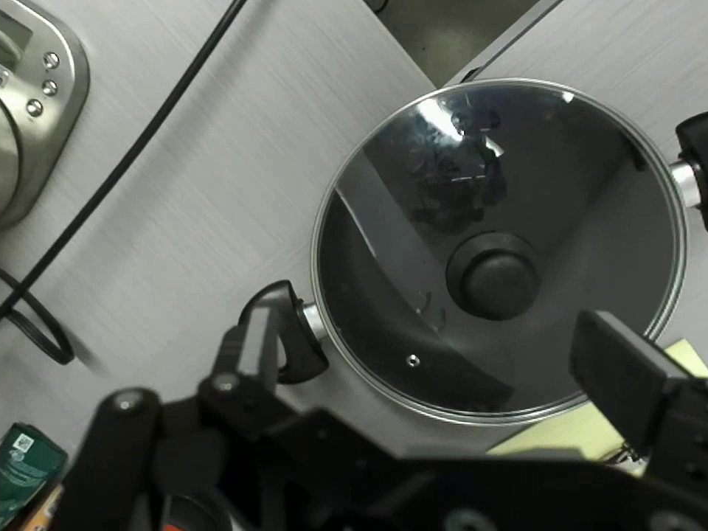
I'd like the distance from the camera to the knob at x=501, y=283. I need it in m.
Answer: Roughly 0.350 m from the viewpoint.
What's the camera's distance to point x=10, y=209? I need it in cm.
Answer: Looks like 50.1 cm.
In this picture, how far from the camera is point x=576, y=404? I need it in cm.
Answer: About 42.3 cm from the camera.
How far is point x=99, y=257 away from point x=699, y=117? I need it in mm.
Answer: About 515 mm, straight-line.
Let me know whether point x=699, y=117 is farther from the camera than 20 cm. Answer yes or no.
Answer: Yes.
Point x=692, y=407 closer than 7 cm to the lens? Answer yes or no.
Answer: No.
